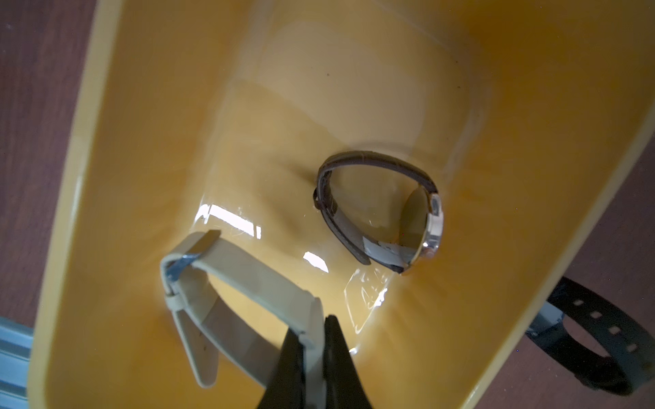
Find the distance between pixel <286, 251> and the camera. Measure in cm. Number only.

14.0

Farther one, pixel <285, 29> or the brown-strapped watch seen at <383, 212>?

brown-strapped watch seen at <383, 212>

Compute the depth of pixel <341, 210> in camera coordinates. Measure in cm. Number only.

13.6

